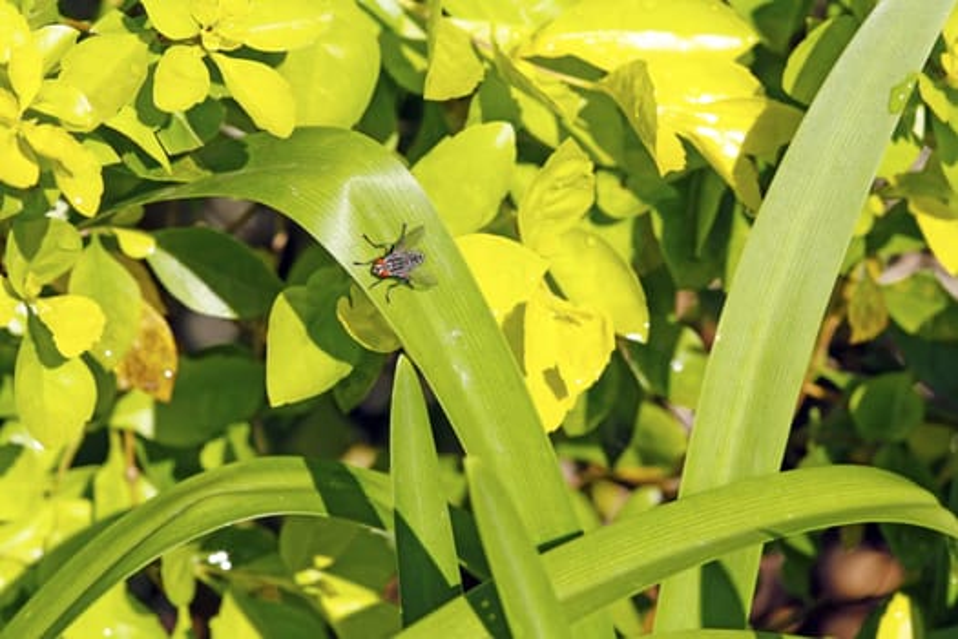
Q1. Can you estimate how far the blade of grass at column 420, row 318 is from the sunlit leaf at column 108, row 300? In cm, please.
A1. 7.5 cm.

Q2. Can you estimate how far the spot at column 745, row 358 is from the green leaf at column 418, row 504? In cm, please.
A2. 7.5 cm.

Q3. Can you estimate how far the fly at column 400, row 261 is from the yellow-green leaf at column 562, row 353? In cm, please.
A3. 3.6 cm.

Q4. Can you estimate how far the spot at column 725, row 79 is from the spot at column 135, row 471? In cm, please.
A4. 17.0 cm.

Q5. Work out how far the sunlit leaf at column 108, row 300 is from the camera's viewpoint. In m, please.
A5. 0.447 m.

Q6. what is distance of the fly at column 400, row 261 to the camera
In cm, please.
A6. 40.8 cm.

